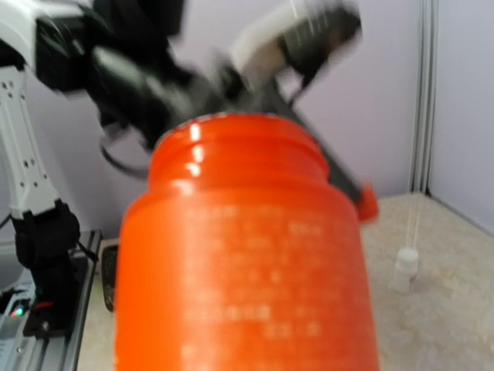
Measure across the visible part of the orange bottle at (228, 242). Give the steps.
Physical size ≈ 4.6 cm
Endpoints: (120, 242), (360, 242)
Apparent size = 360 − 120 = 240 px
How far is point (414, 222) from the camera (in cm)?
73.6
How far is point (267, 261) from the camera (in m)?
0.058
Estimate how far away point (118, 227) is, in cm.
78.8
